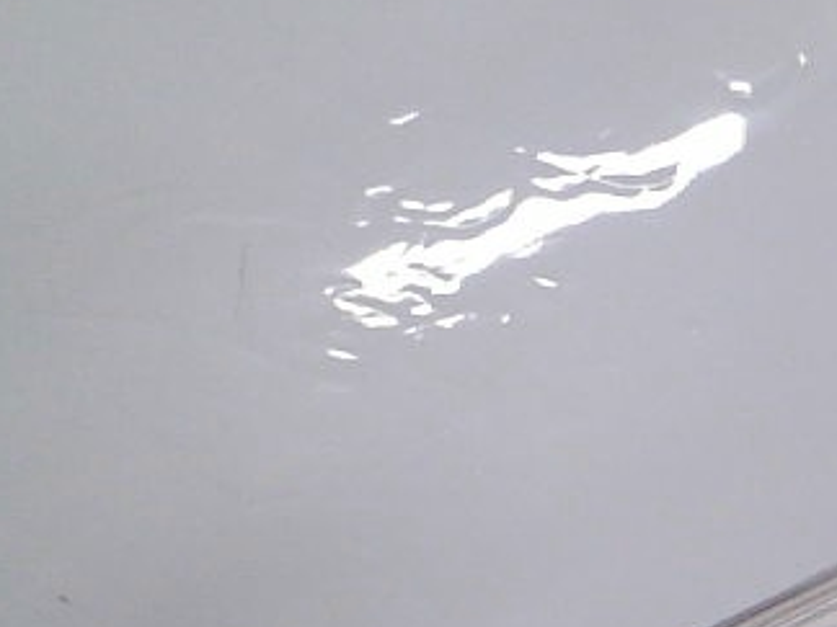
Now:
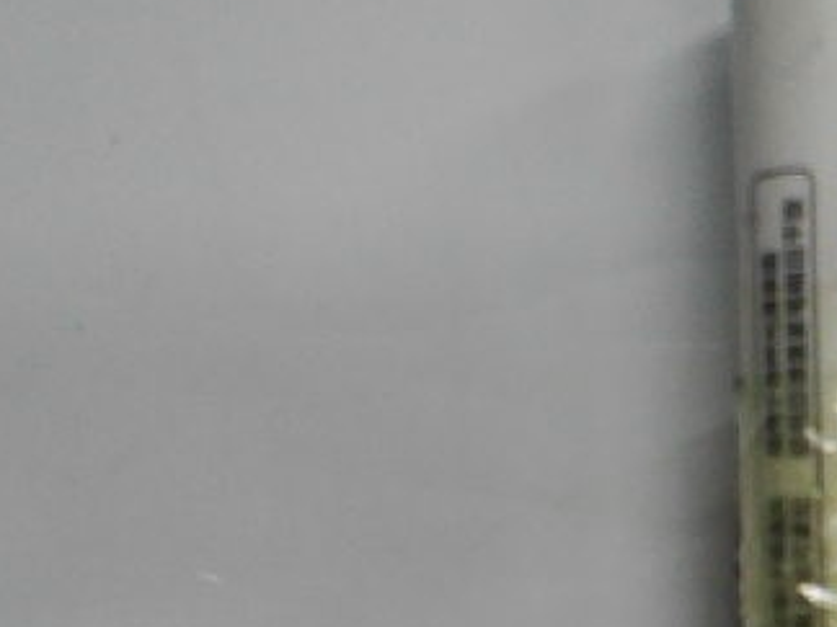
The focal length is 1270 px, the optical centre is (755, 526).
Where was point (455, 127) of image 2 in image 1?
[15, 128]
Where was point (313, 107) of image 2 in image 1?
out of view
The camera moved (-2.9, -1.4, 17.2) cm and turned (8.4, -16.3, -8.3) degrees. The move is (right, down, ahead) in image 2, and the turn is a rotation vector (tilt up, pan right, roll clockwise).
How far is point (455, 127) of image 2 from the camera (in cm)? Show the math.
In image 1: (15, 128)
Lens distortion: too large to triangulate
Estimated depth ≈ 12.7 cm
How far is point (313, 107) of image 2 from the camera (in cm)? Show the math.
In image 1: out of view, so can't triangulate
Estimated depth ≈ 12.6 cm
